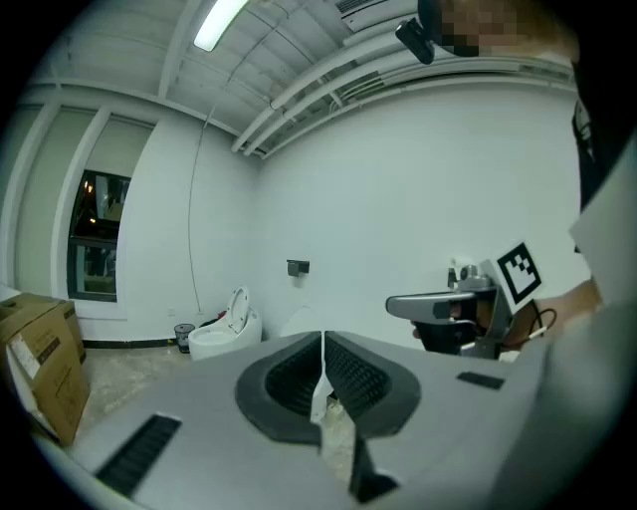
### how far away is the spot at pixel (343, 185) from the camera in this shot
1.106 metres

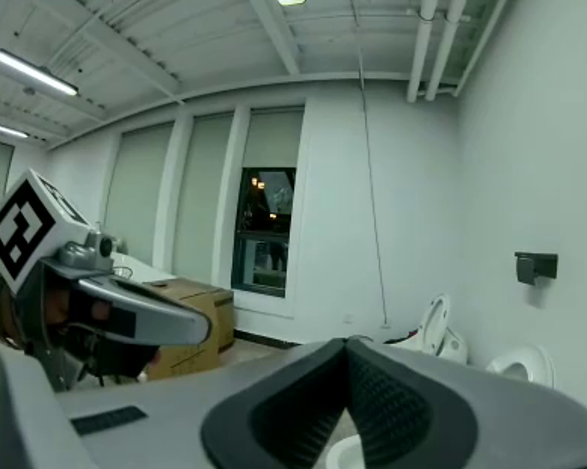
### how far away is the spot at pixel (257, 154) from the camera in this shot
2.638 metres

